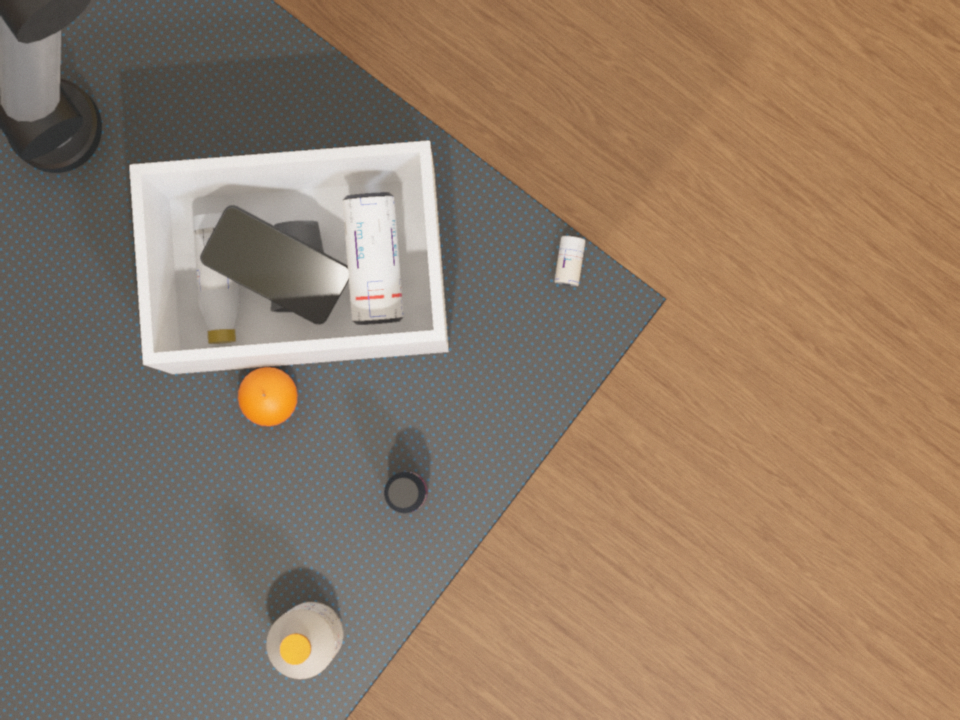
Confirm or deny: the phone is wider than 0.13 ft. Write 1 for yes and 0 for no.
Answer:
1
Is the breadth of the can smaller than 0.1 ft? Write 1 for yes and 0 for no.
Answer:
0
